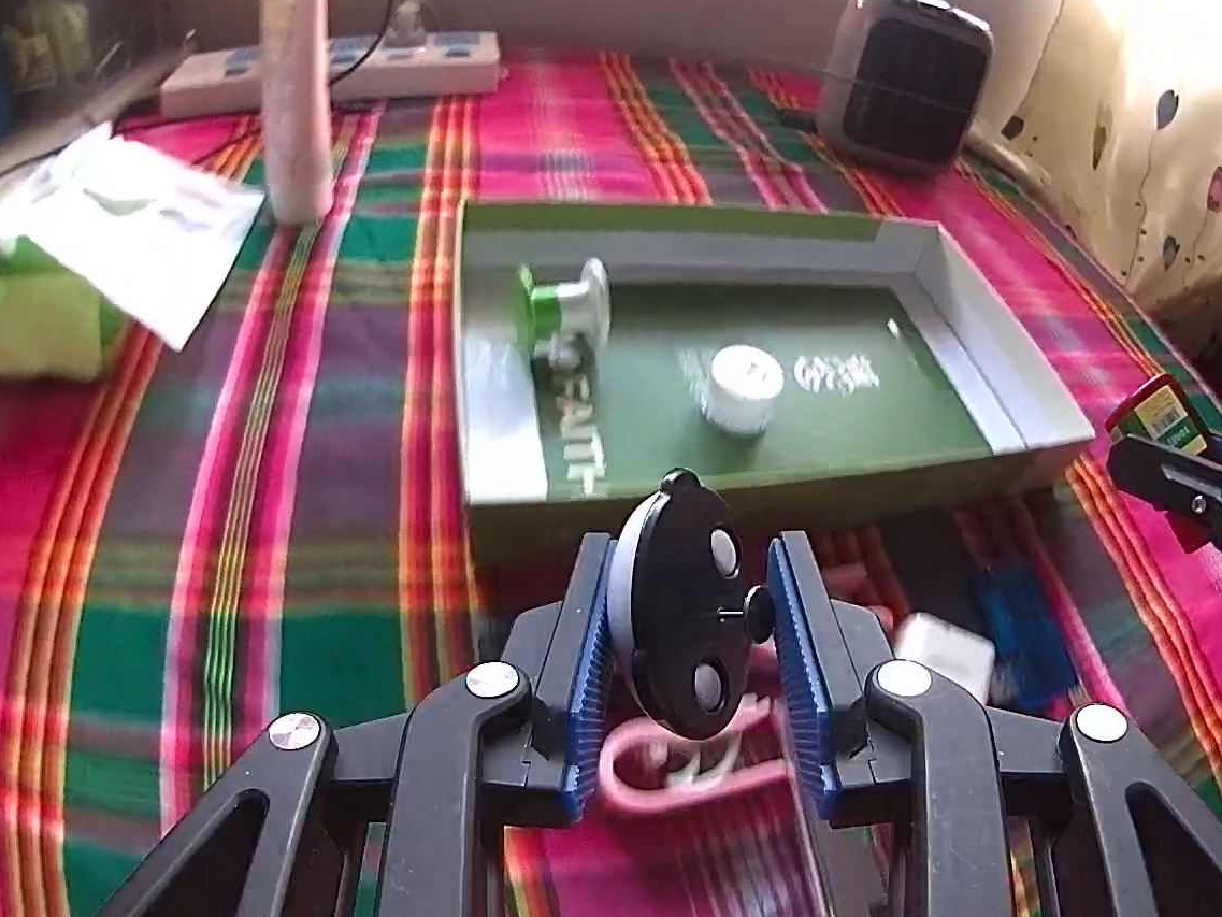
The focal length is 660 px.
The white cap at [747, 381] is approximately 1.0 inches in width.
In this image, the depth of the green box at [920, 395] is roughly 11.1 inches.
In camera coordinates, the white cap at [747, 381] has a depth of 9.3 inches.
